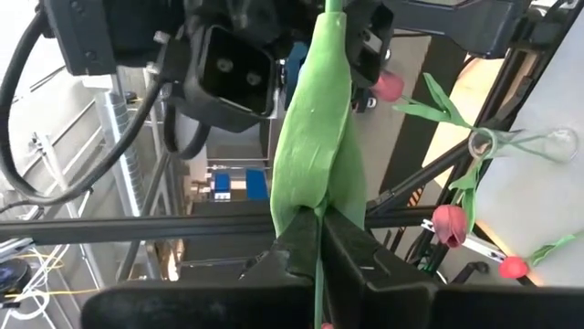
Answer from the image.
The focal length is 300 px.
The estimated depth of the broad leaf at <314, 197> from the camera is 3.9 inches.
The range from the camera to the point at <495, 231> is 22.0 inches.
Between the point at <145, 140> and the point at <186, 268>, the one closer to the camera is the point at <186, 268>.
Taking depth into account, the broad leaf at <314, 197> and the point at <505, 195> are 22.7 inches apart.
In the real scene, the point at <145, 140> and the point at <92, 250> are separated by 75.5 inches, point to point.
